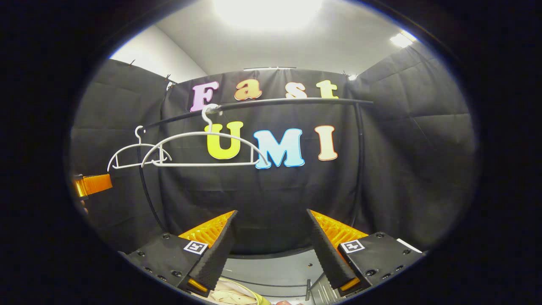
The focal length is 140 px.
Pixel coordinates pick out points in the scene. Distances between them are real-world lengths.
Query: How far is the point at (272,66) away from the point at (181,173)? Use a full sentence.
Result: distance from the point at (272,66) to the point at (181,173) is roughly 2631 millimetres
Query: is the point at (332,151) closer than 2000 millimetres to the camera
Result: Yes.
Query: Need the farther of the point at (303,64) and the point at (286,213) from the camera. Use a full sentence.
Result: Of the two, the point at (303,64) and the point at (286,213), the farther is the point at (303,64).
Query: Which one's nearer, the point at (192,65) or the point at (207,181)? Use a full sentence.
Result: Depth-wise, of the point at (192,65) and the point at (207,181), the nearer is the point at (207,181).
Query: Along the viewing direction, how far away is the point at (272,66)? Use a full sentence.
Result: Along the camera's viewing axis, the point at (272,66) is 2154 millimetres out.
